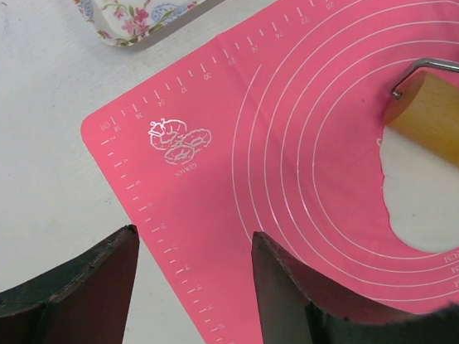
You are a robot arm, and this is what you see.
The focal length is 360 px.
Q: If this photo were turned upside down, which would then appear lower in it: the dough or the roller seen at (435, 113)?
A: the roller
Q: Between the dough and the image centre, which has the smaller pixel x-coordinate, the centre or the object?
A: the centre
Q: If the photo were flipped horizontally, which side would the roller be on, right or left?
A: left
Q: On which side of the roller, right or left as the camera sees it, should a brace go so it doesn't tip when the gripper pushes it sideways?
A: right
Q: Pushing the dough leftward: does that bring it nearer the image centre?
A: yes
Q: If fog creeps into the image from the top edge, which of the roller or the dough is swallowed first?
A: the roller
